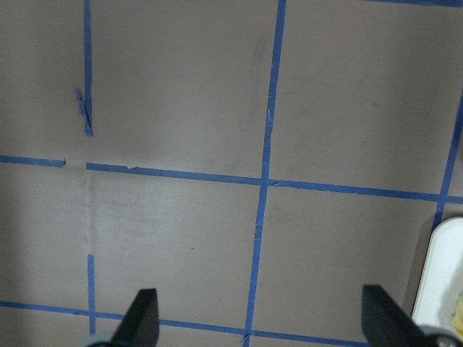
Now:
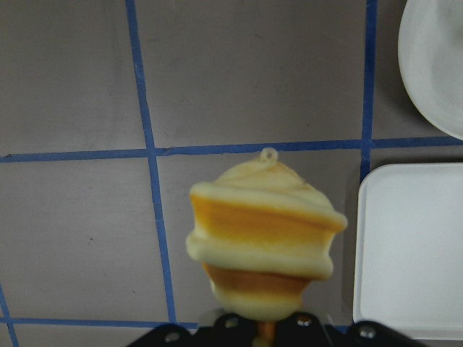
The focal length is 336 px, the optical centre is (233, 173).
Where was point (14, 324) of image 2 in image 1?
[97, 318]
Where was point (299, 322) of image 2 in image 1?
on the gripper
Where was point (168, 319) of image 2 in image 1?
[244, 326]
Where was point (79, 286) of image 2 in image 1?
[169, 289]
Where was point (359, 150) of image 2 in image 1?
[436, 203]
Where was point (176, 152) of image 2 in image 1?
[286, 185]
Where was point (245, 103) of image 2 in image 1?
[352, 154]
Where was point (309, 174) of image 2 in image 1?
[393, 217]
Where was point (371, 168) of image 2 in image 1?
[444, 217]
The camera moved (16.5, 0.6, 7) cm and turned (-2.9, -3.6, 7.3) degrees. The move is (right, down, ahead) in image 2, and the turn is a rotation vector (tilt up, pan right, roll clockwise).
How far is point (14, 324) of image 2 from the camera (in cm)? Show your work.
In image 1: (97, 318)
Lens distortion: small
With the camera's turn undone = (97, 318) rotated by (2.9, 3.6, -7.3) degrees = (141, 309)
Disparity in x = 141 - 14 = 127 px
Pixels from centre = 141 - 233 = -92 px
Depth = (focal length × move right - pixels from centre × move ahead) / disparity = (336 × 16.5 - (-92) × 7) / 127 = (5544 - (-644)) / 127 = 6188 / 127 = 48.7 cm
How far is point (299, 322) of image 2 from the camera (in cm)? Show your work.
In image 1: it moves with the camera, so can't triangulate
Depth by eye ≈ 11.2 cm
